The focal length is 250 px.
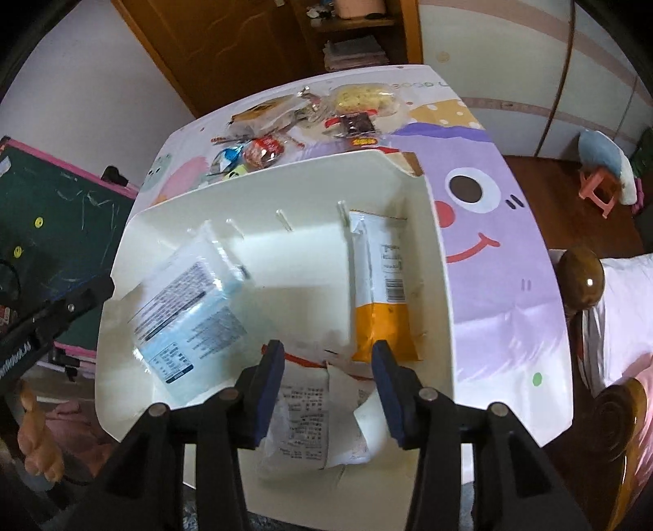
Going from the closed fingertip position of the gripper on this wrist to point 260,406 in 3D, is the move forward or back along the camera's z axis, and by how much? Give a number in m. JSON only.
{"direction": "back", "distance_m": 0.054}

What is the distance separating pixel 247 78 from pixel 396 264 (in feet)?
5.199

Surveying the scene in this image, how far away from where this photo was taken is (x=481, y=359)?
171mm

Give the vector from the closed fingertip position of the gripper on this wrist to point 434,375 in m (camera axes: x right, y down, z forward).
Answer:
(0.065, 0.022, 0.008)

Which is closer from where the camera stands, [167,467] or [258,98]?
[167,467]

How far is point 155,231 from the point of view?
0.251 m

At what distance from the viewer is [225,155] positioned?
30.3cm

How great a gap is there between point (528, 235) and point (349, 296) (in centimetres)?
19.9

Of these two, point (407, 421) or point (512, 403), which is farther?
point (512, 403)

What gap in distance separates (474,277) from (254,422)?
208mm

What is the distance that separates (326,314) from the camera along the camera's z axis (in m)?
0.217

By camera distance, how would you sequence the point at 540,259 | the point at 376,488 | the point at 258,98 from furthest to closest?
the point at 258,98, the point at 540,259, the point at 376,488

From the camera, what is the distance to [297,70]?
1074 mm

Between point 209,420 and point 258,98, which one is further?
point 258,98

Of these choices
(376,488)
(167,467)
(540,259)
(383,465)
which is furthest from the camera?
(540,259)

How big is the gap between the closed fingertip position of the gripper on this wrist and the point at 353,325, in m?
0.082

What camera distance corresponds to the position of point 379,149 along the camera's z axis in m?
0.269

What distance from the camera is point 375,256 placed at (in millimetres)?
194

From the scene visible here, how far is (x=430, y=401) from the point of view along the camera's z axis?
7.1 centimetres

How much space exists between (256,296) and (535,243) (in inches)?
11.55

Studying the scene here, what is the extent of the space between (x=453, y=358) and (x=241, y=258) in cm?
22.6

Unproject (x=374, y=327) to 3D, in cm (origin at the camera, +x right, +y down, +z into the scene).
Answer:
(3.4, 3.3, 17.4)

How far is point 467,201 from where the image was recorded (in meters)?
0.223

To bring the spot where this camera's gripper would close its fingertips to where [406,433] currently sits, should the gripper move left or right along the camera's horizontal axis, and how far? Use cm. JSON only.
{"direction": "right", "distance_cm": 2.4}

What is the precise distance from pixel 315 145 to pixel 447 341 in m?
0.296

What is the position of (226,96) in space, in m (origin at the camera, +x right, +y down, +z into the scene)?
(-0.636, -1.174, 1.167)

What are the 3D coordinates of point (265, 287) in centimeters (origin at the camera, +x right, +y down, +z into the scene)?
(-6.0, 0.6, 24.1)
